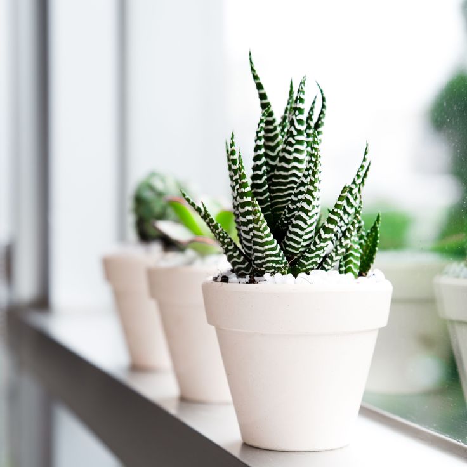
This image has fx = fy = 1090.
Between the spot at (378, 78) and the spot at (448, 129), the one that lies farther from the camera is the spot at (378, 78).
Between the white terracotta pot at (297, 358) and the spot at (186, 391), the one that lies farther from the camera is the spot at (186, 391).
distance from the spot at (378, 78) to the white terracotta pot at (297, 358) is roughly 0.203 m
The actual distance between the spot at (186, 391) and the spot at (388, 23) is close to 0.225 m.
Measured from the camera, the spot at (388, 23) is 0.573 m away.
